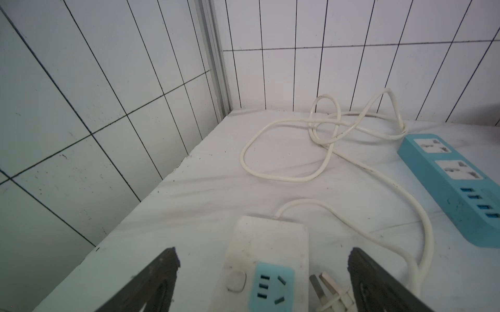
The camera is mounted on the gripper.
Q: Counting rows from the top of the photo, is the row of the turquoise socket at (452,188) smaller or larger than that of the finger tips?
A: Smaller.
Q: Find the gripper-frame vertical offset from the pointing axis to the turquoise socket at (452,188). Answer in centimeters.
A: Down by 3.0 cm.
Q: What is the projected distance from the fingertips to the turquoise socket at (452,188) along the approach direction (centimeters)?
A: 9.8 cm.
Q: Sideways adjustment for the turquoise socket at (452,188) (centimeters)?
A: Right by 21.7 cm.
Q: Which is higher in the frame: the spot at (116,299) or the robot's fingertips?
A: The robot's fingertips.
